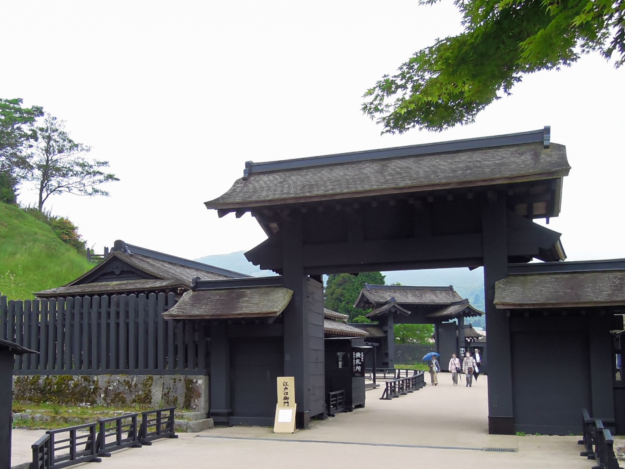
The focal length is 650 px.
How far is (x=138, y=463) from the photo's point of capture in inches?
451

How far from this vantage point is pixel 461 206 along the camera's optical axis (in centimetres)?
1594

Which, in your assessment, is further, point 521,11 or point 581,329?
point 581,329

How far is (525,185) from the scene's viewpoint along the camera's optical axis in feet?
48.0

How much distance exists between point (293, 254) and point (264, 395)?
384cm

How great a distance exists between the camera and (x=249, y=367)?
17.3m

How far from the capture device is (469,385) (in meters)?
34.3

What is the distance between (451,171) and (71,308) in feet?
37.5

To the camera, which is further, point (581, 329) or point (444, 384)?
point (444, 384)

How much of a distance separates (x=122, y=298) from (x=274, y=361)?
15.7 ft

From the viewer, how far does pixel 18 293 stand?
39.6 meters

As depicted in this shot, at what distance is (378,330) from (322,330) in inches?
927

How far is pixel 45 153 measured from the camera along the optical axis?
63137 mm

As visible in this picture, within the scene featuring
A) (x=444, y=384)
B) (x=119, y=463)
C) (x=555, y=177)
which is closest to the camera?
(x=119, y=463)

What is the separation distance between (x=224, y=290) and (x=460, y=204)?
22.2 ft

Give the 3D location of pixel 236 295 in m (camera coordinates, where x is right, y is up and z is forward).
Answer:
(-2.04, -1.63, 17.30)

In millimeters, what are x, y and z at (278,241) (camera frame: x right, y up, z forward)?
(-930, -189, 17684)

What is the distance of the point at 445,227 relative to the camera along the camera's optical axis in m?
16.1

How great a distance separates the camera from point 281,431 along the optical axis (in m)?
15.6

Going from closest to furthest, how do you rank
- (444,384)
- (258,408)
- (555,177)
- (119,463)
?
1. (119,463)
2. (555,177)
3. (258,408)
4. (444,384)

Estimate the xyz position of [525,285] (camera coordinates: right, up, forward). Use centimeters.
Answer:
(488, -117, 1480)

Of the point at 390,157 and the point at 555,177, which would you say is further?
the point at 390,157

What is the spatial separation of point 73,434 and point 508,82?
9.12 metres
